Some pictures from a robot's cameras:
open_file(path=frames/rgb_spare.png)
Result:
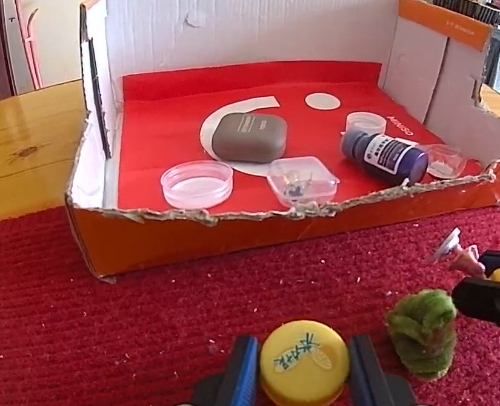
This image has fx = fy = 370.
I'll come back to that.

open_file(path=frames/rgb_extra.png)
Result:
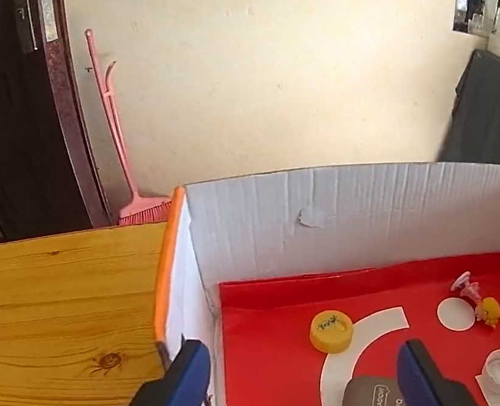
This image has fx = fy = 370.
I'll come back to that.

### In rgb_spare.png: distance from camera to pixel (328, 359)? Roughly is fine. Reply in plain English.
The camera is 10 cm from pixel (328, 359).

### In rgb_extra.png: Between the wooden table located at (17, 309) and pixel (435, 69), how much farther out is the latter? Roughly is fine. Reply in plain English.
It's 83 cm farther away.

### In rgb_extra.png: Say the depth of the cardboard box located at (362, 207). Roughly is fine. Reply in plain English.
The camera is 23 cm from the cardboard box located at (362, 207).

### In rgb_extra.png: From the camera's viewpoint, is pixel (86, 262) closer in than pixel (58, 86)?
yep

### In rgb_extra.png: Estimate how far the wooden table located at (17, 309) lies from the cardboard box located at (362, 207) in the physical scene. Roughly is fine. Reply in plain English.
My estimate is 32 cm.

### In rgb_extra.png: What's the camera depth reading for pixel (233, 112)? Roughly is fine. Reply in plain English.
That's 120 cm.

